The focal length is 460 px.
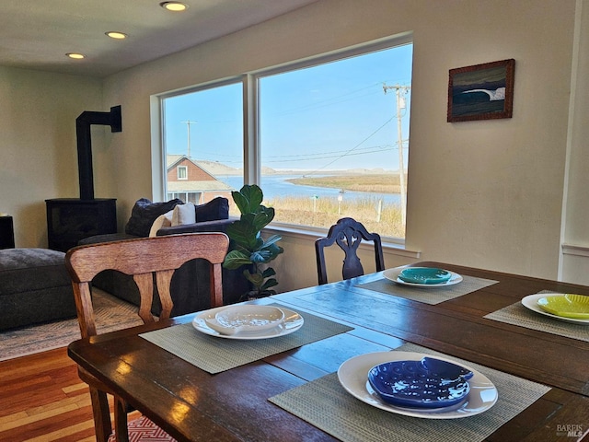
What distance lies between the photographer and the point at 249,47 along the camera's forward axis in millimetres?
3914

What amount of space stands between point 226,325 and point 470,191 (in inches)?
73.4

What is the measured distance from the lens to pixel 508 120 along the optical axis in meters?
2.39

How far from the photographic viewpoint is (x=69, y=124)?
6.01 metres

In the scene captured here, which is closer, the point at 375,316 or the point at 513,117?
the point at 375,316

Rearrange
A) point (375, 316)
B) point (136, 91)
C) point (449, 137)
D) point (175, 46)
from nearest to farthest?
1. point (375, 316)
2. point (449, 137)
3. point (175, 46)
4. point (136, 91)

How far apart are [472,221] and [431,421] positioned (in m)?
2.00

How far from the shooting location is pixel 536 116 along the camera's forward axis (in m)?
2.28

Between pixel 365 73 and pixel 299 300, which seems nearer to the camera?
pixel 299 300

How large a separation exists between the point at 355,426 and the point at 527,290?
3.61 feet

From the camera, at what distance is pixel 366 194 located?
10.8 feet

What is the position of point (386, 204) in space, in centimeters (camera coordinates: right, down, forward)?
(63, -11, 316)

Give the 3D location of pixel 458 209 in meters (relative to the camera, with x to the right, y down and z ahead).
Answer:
(0.94, -0.07, 2.63)

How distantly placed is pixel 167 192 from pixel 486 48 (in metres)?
3.95

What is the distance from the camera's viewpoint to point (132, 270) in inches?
53.5

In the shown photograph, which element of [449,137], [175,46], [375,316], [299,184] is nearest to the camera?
[375,316]

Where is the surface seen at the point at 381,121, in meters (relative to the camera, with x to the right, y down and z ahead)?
(0.60, -0.69, 3.16)

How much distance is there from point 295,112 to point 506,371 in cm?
315

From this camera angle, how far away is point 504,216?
2436 mm

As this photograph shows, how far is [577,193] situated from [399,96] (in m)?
1.25

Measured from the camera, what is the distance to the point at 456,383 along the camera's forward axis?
2.76ft

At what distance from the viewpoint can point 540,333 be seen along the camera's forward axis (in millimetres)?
1157

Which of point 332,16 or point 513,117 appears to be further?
point 332,16
